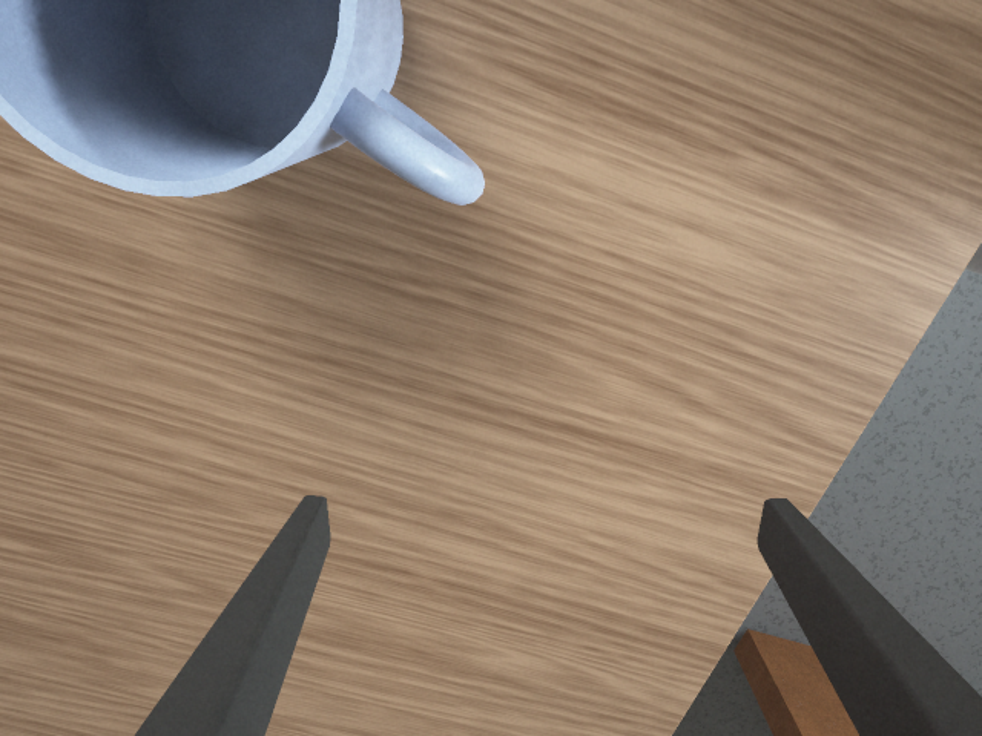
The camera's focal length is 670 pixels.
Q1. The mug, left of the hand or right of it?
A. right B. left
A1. B. left

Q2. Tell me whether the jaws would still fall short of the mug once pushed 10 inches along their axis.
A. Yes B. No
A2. B. No

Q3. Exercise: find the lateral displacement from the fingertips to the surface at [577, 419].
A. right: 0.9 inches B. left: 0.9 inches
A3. A. right: 0.9 inches

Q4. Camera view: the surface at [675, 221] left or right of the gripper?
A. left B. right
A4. B. right

